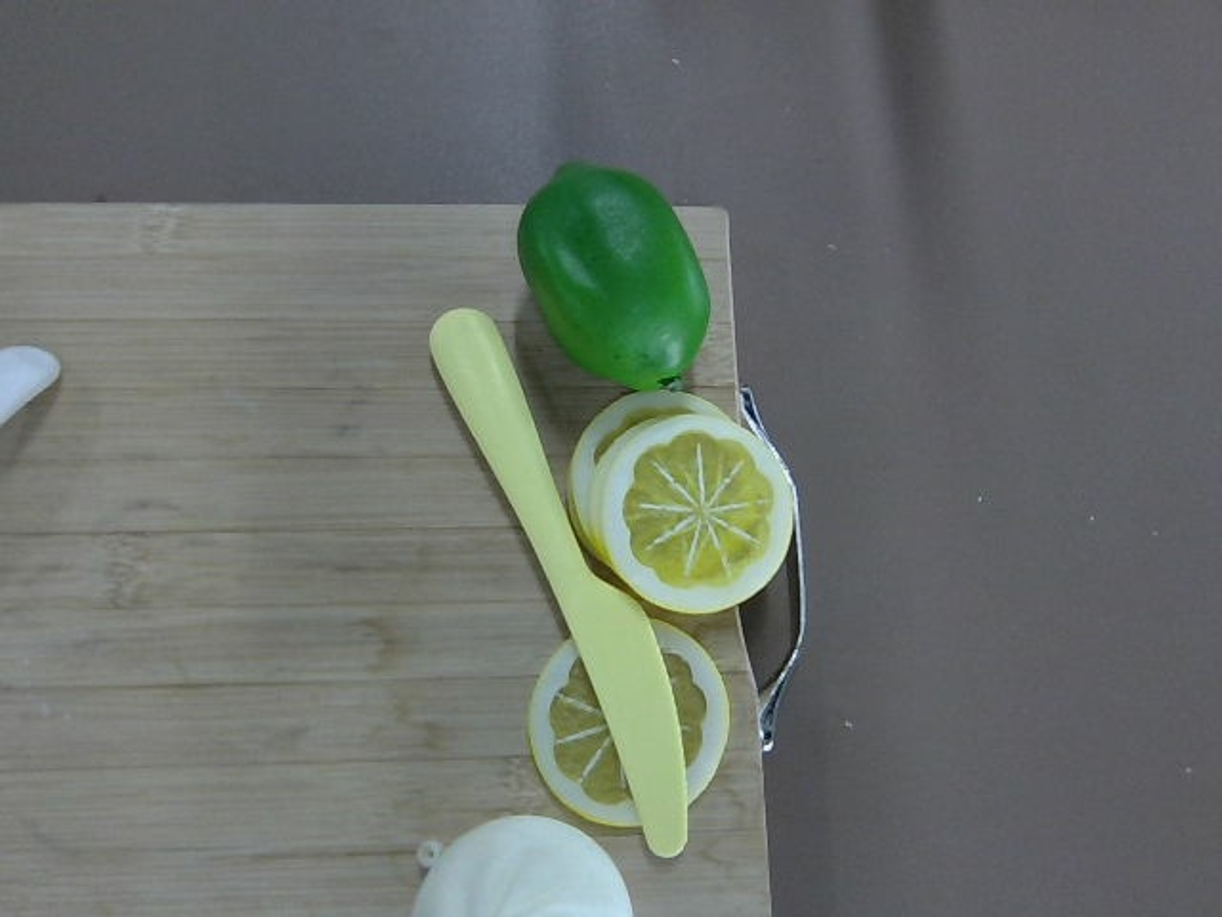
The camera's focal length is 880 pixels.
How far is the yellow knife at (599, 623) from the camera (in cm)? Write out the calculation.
True size ≈ 16.9 cm
Edges: (461, 310), (686, 820)
Apparent size = √((686 - 461)² + (820 - 310)²) = 557 px
Distance = focal length · true size / apparent size = 880 · 16.9 / 557 = 26.7 cm
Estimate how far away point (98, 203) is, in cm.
30.5
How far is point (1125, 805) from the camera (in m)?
0.284
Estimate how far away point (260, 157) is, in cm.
31.3
